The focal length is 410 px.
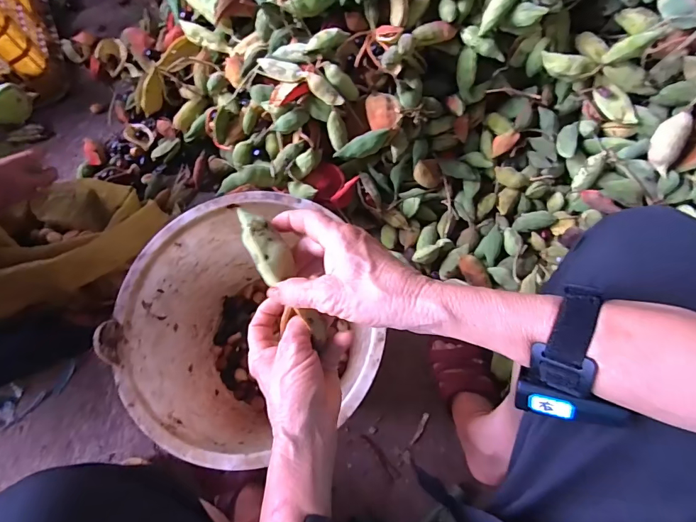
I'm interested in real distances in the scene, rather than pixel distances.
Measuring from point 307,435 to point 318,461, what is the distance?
0.76 inches

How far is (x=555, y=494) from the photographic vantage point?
0.311 m

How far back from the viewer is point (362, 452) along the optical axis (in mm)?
666

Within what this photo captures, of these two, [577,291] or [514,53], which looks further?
[514,53]

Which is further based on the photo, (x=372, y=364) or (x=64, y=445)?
(x=64, y=445)

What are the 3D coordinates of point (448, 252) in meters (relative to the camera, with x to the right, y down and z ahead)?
(0.178, -0.015, 0.728)

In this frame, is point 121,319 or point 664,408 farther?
point 121,319

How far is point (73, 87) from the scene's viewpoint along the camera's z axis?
95.4cm

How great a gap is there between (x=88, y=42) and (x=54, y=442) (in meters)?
0.911

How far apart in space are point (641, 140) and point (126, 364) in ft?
2.778

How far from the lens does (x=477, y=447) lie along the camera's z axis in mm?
579

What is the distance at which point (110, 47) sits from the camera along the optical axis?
0.998 metres

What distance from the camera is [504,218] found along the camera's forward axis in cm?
75.8

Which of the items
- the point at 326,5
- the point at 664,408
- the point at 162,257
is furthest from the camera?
the point at 326,5

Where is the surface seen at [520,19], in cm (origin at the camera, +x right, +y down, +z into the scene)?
(26.2, -36.8, 62.7)

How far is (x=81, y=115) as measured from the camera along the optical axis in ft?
3.122

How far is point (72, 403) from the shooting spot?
730mm

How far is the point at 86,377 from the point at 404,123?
72.1cm

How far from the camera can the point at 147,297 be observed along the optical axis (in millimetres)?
565

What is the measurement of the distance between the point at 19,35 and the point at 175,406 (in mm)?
837

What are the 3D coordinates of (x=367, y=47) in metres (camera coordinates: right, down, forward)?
(0.031, -0.348, 0.670)

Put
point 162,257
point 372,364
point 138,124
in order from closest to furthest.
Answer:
point 372,364 < point 162,257 < point 138,124

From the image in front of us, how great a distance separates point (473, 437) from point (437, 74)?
604 millimetres
